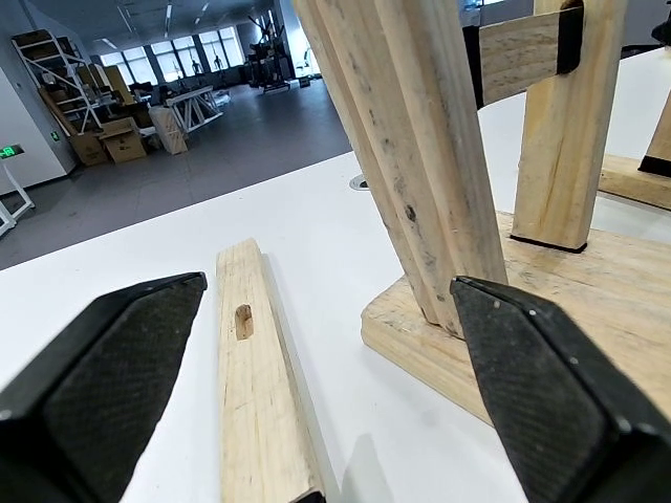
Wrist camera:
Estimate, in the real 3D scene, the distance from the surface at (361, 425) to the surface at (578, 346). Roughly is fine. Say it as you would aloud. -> Eleven centimetres.
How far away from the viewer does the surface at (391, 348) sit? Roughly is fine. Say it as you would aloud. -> Seventeen centimetres.
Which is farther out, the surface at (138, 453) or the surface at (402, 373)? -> The surface at (402, 373).
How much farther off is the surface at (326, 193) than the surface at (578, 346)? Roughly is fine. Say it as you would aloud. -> Thirty-three centimetres.
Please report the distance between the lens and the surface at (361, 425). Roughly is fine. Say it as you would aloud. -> Fifteen centimetres.
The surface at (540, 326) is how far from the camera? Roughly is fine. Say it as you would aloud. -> Six centimetres.
